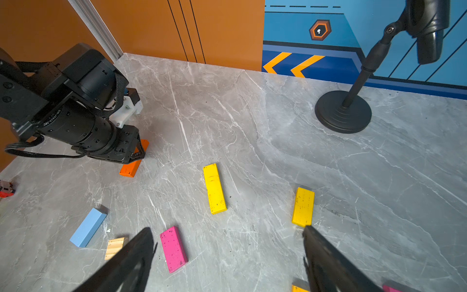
The horizontal offset in the image from the tool tip to the light blue block located at (94, 218) is 0.266 meters left.
The off-center distance of the orange block located at (129, 169) from the gripper centerline is 0.228 meters left.
The z-distance from the camera to the light blue block located at (94, 218) is 0.323 meters.
The gripper's remaining advance to be level with the pink brick located at (174, 251) is 0.107 meters.
The yellow block located at (211, 173) appears at a camera distance of 0.340 meters.
